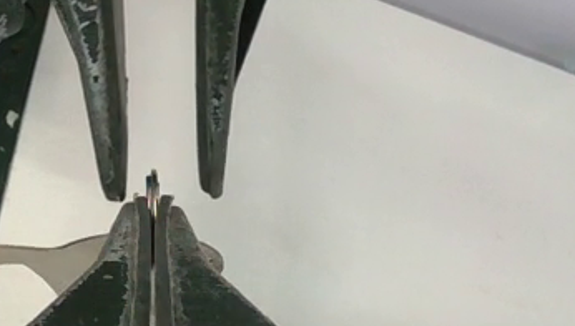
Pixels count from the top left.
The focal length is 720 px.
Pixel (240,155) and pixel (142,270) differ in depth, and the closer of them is pixel (142,270).
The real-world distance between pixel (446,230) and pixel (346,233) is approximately 10.9 centimetres.
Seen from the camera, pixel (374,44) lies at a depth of 74.7 centimetres.
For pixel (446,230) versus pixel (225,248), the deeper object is pixel (446,230).
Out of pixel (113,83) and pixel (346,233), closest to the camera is pixel (113,83).
